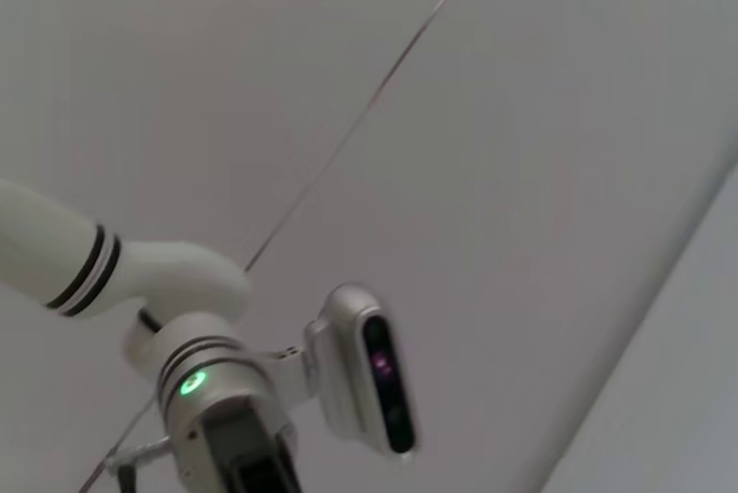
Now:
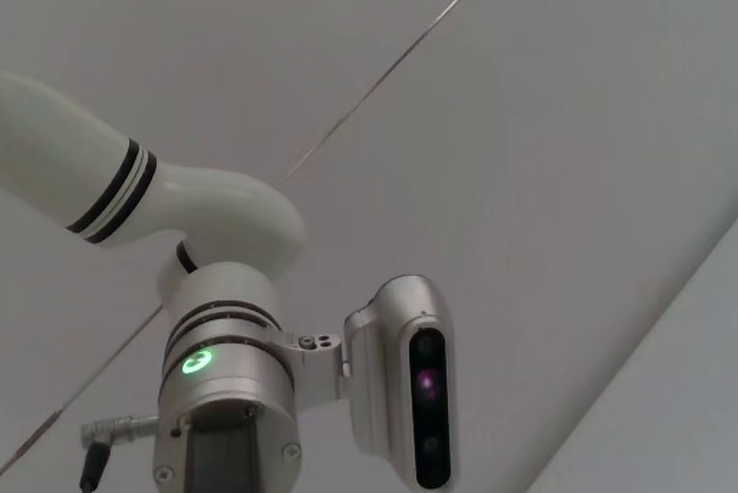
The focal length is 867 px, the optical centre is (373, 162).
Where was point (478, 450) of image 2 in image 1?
[506, 433]
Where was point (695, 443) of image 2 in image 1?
[703, 407]
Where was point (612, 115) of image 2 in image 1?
[595, 106]
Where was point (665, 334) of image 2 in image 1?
[667, 305]
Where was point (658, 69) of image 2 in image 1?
[634, 57]
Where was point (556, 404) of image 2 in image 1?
[573, 381]
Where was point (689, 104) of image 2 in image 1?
[667, 85]
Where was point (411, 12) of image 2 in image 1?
[395, 35]
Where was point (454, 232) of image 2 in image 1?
[460, 235]
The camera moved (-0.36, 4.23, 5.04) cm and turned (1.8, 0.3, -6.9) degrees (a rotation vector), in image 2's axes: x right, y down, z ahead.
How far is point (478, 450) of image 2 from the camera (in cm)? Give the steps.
In image 1: (506, 433)
Lens distortion: small
Corrected for the turn = (506, 433) rotated by (-1.8, -0.3, 6.9) degrees = (467, 477)
Parallax in y = 477 - 450 = 27 px
Pixels from centre = 477 - 162 = 315 px
Depth = (focal length · move down - pixels from centre · move ahead) / parallax = (867 · 4.23 - 315 · 5.04) / 27 = (3667.41 - 1587.6) / 27 = 2079.81 / 27 = 77.0 cm
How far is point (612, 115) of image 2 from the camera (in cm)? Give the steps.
In image 1: (595, 106)
Lens distortion: small
Corrected for the turn = (595, 106) rotated by (-1.8, -0.3, 6.9) degrees = (593, 160)
Parallax in y = 160 - 115 = 45 px
Pixels from centre = 160 - 162 = -2 px
Depth = (focal length · move down - pixels from centre · move ahead) / parallax = (867 · 4.23 - (-2) · 5.04) / 45 = (3667.41 - (-10.08)) / 45 = 3677.49 / 45 = 81.7 cm
